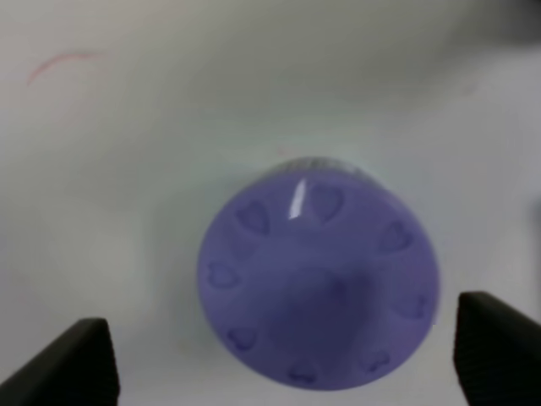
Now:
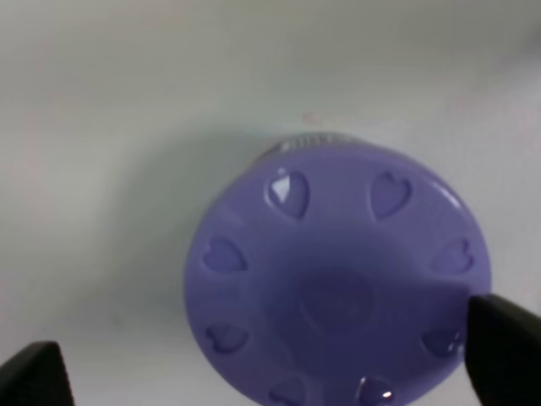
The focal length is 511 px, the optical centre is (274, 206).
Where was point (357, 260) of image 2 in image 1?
[319, 256]
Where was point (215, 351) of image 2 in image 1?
[237, 349]
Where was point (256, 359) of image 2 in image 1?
[269, 350]
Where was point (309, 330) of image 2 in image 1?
[301, 318]
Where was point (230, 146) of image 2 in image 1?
[229, 188]
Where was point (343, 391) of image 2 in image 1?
[343, 361]
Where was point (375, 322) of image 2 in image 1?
[349, 301]
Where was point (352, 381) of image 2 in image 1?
[347, 352]
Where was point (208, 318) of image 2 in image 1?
[224, 325]
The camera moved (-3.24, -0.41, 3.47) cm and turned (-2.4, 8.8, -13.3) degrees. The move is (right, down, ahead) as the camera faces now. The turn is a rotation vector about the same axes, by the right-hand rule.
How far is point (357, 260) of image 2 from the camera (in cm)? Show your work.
Same point in image 1: (319, 256)
Lens distortion: small
Without the rotation = (319, 256) rotated by (2.4, -8.8, 13.3) degrees = (231, 235)
Disparity in x = 231 − 357 = -126 px
Pixels from centre = 231 − 274 = -43 px
Depth = (focal length × move right − pixels from centre × move ahead) / disparity = (511 × (-3.24) − (-43) × 3.47) / (-126) = (-1655.64 − (-149.21)) / (-126) = -1506.43 / (-126) = 12.0 cm
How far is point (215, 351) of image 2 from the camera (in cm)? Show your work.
Same point in image 1: (237, 349)
Lens distortion: small
Without the rotation = (237, 349) rotated by (2.4, -8.8, 13.3) degrees = (128, 308)
Disparity in x = 128 − 215 = -87 px
Pixels from centre = 128 − 274 = -146 px
Depth = (focal length × move right − pixels from centre × move ahead) / disparity = (511 × (-3.24) − (-146) × 3.47) / (-87) = (-1655.64 − (-506.62)) / (-87) = -1149.02 / (-87) = 13.2 cm
